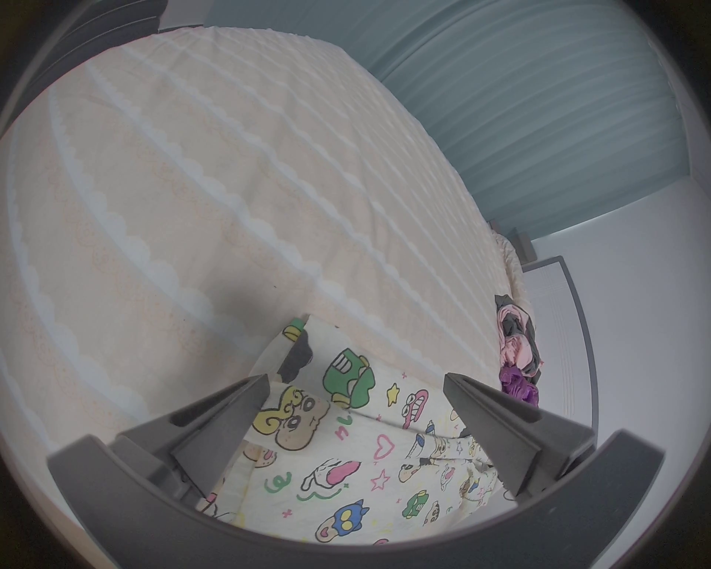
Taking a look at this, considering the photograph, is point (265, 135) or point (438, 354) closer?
point (265, 135)

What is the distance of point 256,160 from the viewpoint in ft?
0.517

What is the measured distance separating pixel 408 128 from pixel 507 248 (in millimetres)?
1033

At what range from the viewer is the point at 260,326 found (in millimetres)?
128

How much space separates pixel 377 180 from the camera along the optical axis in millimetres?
291

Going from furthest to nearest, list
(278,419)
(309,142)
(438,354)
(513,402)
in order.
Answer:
(438,354) > (309,142) > (278,419) > (513,402)

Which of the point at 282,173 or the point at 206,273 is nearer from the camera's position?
the point at 206,273

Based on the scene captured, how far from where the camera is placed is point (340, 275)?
188 millimetres

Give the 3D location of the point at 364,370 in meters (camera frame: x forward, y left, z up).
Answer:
(0.158, -0.009, -0.075)

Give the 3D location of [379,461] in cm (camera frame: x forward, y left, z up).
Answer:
(12.2, -2.1, -14.5)

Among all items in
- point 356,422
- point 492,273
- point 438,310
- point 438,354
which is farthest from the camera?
point 492,273

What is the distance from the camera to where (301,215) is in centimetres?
17.6

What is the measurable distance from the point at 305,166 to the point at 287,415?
23.6 cm

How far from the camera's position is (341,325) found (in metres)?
0.172

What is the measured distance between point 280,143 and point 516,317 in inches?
32.75

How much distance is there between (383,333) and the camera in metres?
0.203

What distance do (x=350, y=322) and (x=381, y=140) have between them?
0.402 metres

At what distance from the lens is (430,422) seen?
21.2 centimetres

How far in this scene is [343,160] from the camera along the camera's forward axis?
247 mm

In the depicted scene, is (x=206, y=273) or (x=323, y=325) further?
(x=323, y=325)

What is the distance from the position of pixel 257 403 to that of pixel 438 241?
1.316 ft

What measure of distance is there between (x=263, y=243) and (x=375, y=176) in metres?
0.230

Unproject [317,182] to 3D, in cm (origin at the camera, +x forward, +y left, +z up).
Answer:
(20.2, 4.1, 11.7)
